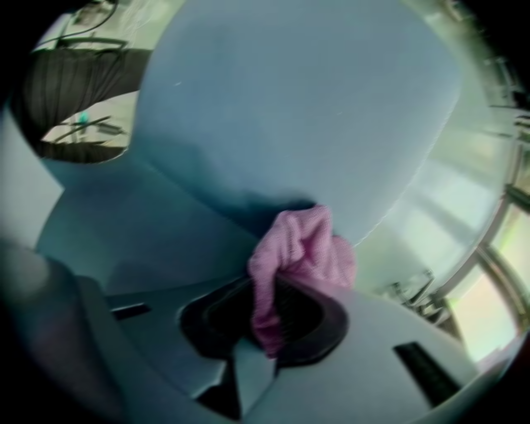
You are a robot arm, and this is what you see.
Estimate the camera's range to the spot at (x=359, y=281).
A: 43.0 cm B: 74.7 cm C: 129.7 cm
B
